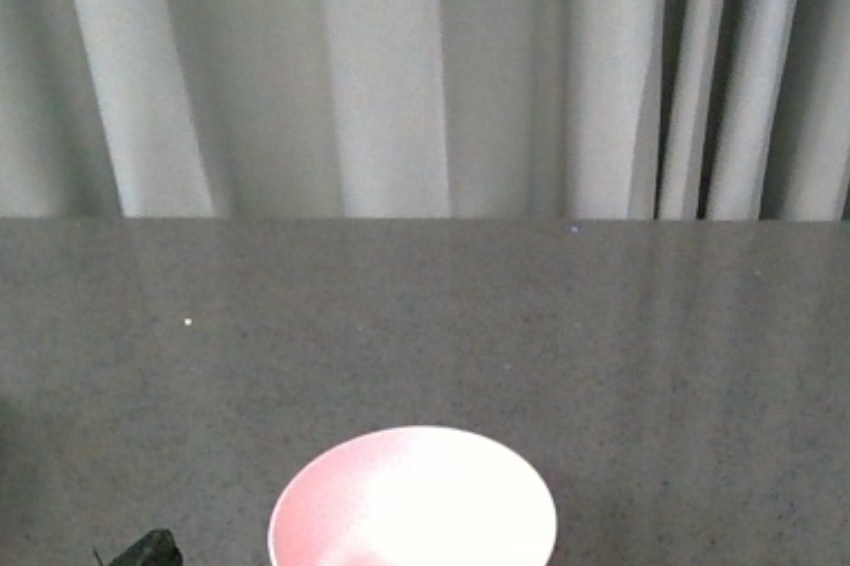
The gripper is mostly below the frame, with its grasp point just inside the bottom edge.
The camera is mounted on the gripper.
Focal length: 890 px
How far to go forward till I'm level with the bowl at pixel (413, 535) (centimeters)?

~25.0 cm.

Compute the lateral displacement of the bowl at pixel (413, 535) from the center of the fingertips. Give it in centimeters.

3.9 cm left.

